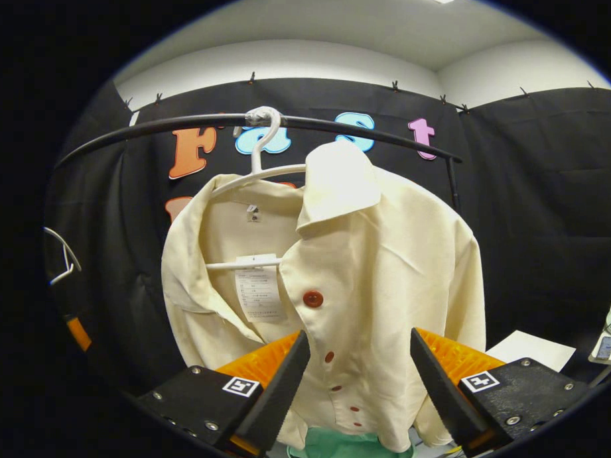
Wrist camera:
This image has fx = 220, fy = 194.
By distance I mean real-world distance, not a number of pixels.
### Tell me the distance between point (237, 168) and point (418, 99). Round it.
113cm

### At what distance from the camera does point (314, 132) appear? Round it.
85cm

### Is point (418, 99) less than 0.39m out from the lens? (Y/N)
N

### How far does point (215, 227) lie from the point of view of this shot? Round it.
21cm

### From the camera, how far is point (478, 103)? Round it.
91cm

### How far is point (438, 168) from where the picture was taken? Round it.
92cm

